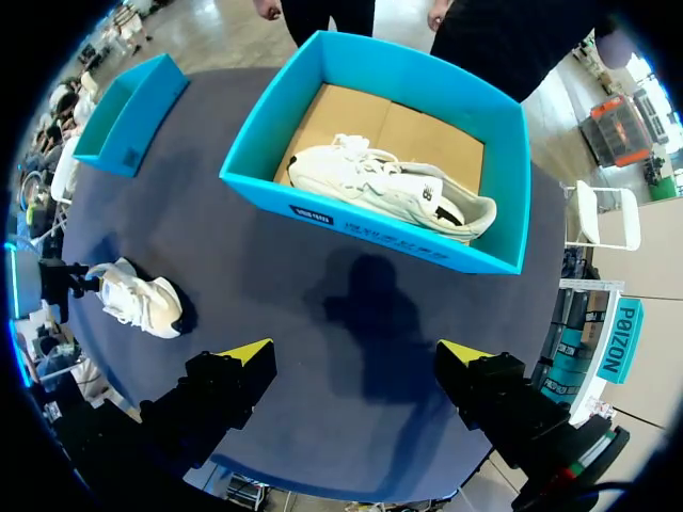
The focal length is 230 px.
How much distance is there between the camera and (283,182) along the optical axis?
0.34 metres

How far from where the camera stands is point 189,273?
324 millimetres

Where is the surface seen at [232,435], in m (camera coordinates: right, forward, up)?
(-0.268, 0.318, -0.374)

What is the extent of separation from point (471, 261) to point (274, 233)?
28.9 cm

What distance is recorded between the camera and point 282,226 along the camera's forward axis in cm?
34.0

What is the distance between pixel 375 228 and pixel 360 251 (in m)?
0.11

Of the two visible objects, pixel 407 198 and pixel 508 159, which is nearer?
pixel 407 198

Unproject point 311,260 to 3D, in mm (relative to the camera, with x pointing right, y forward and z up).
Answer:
(-71, 343, 2)

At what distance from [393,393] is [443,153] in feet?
1.46

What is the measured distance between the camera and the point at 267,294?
0.34 metres

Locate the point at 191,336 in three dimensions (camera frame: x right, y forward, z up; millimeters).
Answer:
(-310, 321, -139)

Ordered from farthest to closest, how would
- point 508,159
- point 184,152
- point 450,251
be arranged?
point 184,152 > point 508,159 > point 450,251

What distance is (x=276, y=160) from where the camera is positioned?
32.1 centimetres

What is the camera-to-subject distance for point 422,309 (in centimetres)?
35.5

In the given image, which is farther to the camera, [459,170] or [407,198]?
[459,170]

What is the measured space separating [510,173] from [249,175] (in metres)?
0.38

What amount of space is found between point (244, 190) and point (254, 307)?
0.19 meters

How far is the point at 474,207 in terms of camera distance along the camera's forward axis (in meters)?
0.27

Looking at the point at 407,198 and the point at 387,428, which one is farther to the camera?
the point at 387,428

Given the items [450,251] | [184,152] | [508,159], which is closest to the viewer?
[450,251]

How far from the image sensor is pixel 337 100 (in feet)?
1.13

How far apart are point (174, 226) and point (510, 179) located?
1.944ft

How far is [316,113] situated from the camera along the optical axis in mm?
342
